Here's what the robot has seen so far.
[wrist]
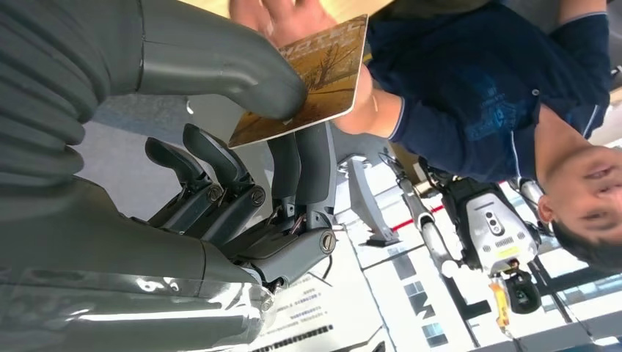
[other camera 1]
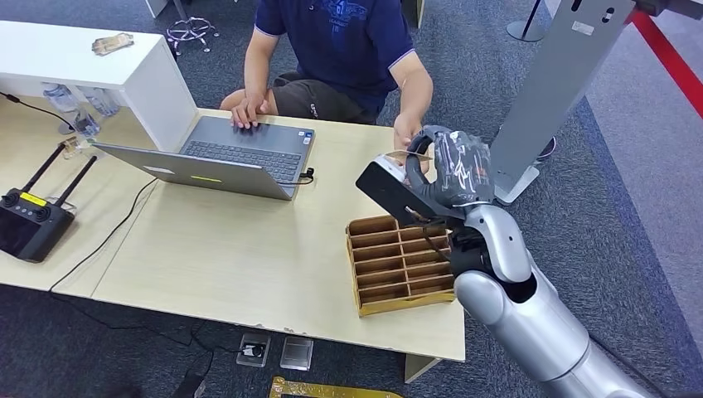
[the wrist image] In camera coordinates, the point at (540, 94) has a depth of 57 cm.
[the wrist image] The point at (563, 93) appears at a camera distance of 56 cm.
